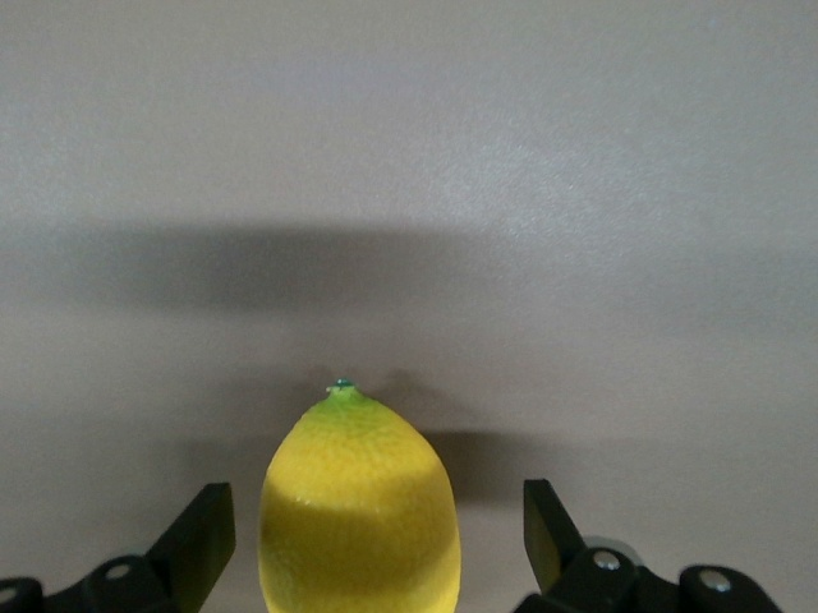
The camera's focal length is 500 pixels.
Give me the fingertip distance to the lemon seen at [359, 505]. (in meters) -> 0.034 m
